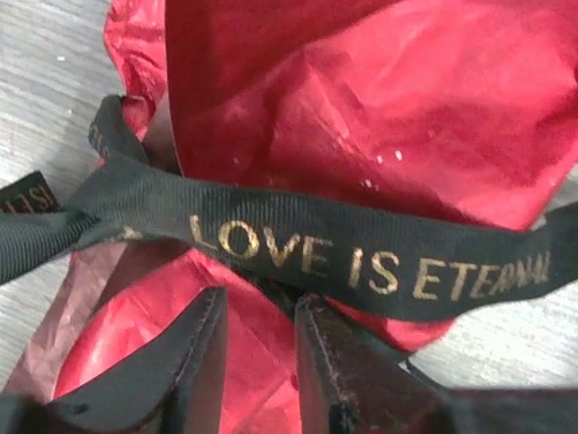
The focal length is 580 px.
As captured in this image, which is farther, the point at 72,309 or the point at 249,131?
the point at 72,309

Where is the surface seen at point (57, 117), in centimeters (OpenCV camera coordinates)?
(-9.9, -4.2, 24.6)

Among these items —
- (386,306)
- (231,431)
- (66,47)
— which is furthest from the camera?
(66,47)

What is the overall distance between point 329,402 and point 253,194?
6.4 cm

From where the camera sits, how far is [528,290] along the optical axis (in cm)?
16.4

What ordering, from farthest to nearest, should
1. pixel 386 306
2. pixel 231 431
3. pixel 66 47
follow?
1. pixel 66 47
2. pixel 231 431
3. pixel 386 306

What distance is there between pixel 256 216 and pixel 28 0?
0.560 ft

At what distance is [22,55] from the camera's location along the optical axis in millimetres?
243

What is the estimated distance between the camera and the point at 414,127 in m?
0.144

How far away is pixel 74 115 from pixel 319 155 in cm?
14.1

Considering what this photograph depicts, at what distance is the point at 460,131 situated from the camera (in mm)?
143

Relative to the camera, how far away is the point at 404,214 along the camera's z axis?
133mm

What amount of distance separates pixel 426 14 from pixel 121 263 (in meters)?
0.107

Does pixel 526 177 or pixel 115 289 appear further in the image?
pixel 115 289

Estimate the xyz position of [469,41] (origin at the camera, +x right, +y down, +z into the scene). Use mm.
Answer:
(42, -41, 139)

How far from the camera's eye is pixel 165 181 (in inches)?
5.52

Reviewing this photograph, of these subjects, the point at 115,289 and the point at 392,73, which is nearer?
the point at 392,73

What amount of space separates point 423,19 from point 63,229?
0.342ft

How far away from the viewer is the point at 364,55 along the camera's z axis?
14.1cm

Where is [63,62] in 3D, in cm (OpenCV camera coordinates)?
(-9.4, -6.4, 24.1)

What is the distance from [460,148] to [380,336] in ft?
0.165

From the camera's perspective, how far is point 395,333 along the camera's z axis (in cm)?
14.6

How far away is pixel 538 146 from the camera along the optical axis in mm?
141
